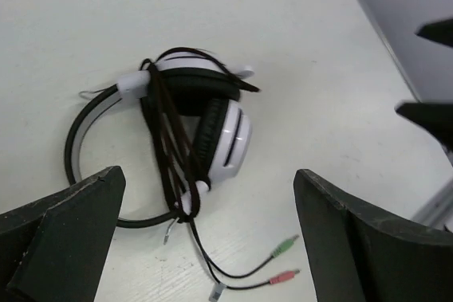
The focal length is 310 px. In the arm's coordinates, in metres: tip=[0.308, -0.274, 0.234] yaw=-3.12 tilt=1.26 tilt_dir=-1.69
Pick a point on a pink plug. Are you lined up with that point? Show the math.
Pink plug: pixel (281, 278)
Going straight down, the gripper lands at: (131, 217)
Error right in the picture ≈ 0.188 m
Error up in the picture ≈ -0.065 m
Picture right, in the arm's axes = (cos(yaw), sin(yaw)) = (cos(-3.12), sin(-3.12)) = (-1.000, -0.022)
Picture up, in the arm's axes = (-sin(yaw), cos(yaw)) = (0.022, -1.000)
Move = error right × picture right + error up × picture up = 0.188 × (-1.000, -0.022) + (-0.065) × (0.022, -1.000) = (-0.189, 0.061) m
Target = tip + move = (0.308, -0.274) + (-0.189, 0.061) = (0.119, -0.213) m
Length of the move = √((-0.189)² + 0.061²) = 0.199 m
Lined up (within 0.02 m)? 0.199 ≥ 0.02, so no
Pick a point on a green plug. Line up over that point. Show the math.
Green plug: pixel (287, 243)
Going straight down, the gripper lands at: (131, 217)
Error right in the picture ≈ 0.198 m
Error up in the picture ≈ -0.023 m
Picture right, in the arm's axes = (cos(yaw), sin(yaw)) = (cos(-3.12), sin(-3.12)) = (-1.000, -0.022)
Picture up, in the arm's axes = (-sin(yaw), cos(yaw)) = (0.022, -1.000)
Move = error right × picture right + error up × picture up = 0.198 × (-1.000, -0.022) + (-0.023) × (0.022, -1.000) = (-0.199, 0.019) m
Target = tip + move = (0.308, -0.274) + (-0.199, 0.019) = (0.109, -0.255) m
Length of the move = √((-0.199)² + 0.019²) = 0.200 m
Lined up already (within 0.02 m)? 0.200 ≥ 0.02, so no
